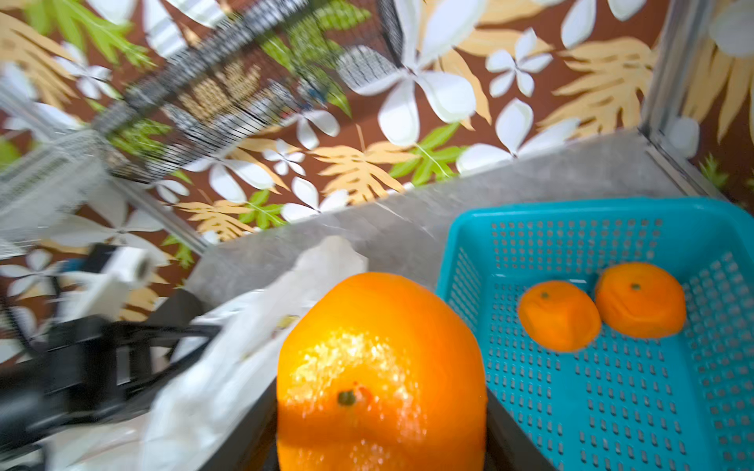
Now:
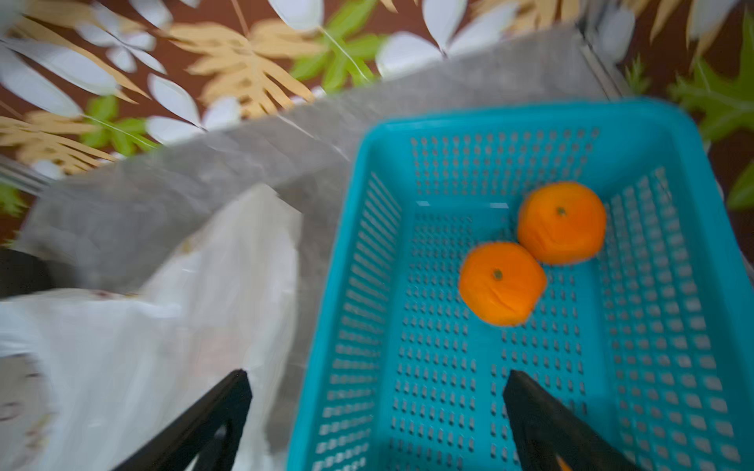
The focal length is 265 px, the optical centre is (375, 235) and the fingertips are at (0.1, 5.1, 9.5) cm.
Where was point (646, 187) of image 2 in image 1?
[719, 269]
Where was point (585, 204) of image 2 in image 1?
[660, 281]
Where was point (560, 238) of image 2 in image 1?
[638, 310]
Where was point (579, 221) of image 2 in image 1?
[656, 296]
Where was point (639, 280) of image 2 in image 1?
[728, 355]
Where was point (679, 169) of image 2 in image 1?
[745, 254]
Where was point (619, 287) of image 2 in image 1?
[711, 363]
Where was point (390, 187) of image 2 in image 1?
[474, 260]
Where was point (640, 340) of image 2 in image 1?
[741, 416]
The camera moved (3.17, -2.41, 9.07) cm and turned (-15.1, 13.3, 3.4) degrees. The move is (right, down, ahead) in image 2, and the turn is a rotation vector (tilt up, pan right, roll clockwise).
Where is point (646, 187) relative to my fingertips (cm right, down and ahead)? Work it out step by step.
Match in image 1: (719, 269)
Lens distortion: small
With the camera's turn undone = (719, 269) rotated by (15.1, -13.3, -3.4) degrees = (592, 184)
Shift in x = 592 - 646 = -54 px
Pixels from centre = 592 - 375 = 217 px
Depth = (focal length * move right - pixels from centre * move ahead) / shift = (265 * 3.17 - 217 * 9.07) / (-54) = (840.05 - 1968.19) / (-54) = -1128.14 / (-54) = 20.9 cm
Right of the camera: about 21.5 cm
Down from the camera: about -3.5 cm
From the fingertips = (right, down, depth) - fingertips = (21.5, -3.5, 20.9) - (0.1, 5.1, 9.5) = (21.4, -8.6, 11.4) cm
Would the fingertips close on that exact spot? no
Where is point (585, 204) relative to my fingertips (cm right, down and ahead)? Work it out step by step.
Match in image 1: (660, 281)
Lens distortion: small
With the camera's turn undone = (660, 281) rotated by (15.1, -13.3, -3.4) degrees = (552, 196)
Shift in x = 552 - 585 = -33 px
Pixels from centre = 552 - 375 = 177 px
Depth = (focal length * move right - pixels from centre * move ahead) / shift = (265 * 3.17 - 177 * 9.07) / (-33) = (840.05 - 1605.39) / (-33) = -765.34 / (-33) = 23.2 cm
Right of the camera: about 18.4 cm
Down from the camera: about -2.5 cm
From the fingertips = (right, down, depth) - fingertips = (18.4, -2.5, 23.2) - (0.1, 5.1, 9.5) = (18.3, -7.6, 13.7) cm
Would the fingertips close on that exact spot? no
